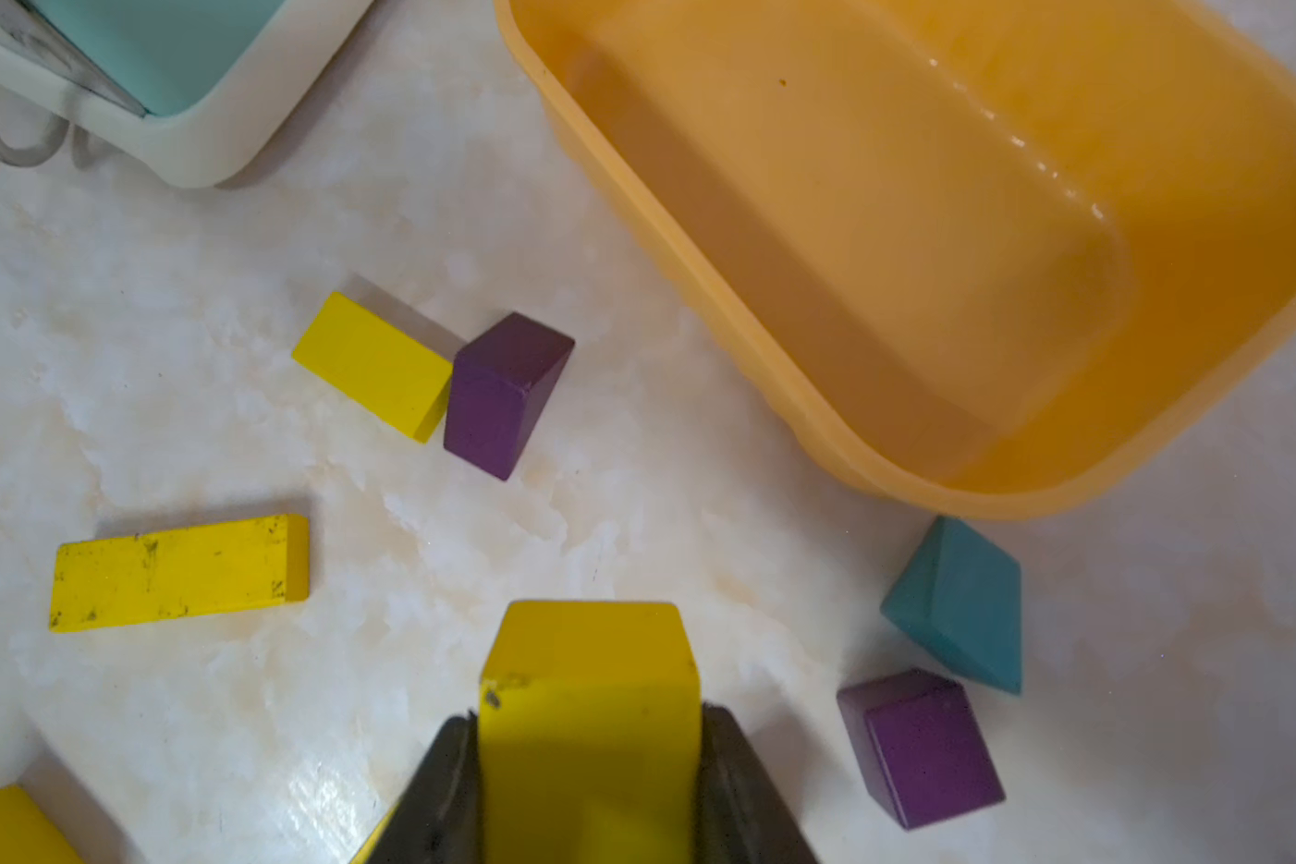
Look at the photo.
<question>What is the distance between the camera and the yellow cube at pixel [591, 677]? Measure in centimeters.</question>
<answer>The yellow cube at pixel [591, 677] sits 8 centimeters from the camera.</answer>
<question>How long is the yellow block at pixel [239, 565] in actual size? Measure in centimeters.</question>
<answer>The actual length of the yellow block at pixel [239, 565] is close to 9 centimeters.</answer>
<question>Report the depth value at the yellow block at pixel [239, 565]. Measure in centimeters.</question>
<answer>The camera sees the yellow block at pixel [239, 565] at a depth of 22 centimeters.</answer>
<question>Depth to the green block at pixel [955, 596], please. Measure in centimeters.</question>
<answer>From the viewpoint of this photo, the green block at pixel [955, 596] is 18 centimeters away.</answer>
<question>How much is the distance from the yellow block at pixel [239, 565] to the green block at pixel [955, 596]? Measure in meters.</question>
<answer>From the yellow block at pixel [239, 565] to the green block at pixel [955, 596] it is 0.24 meters.</answer>
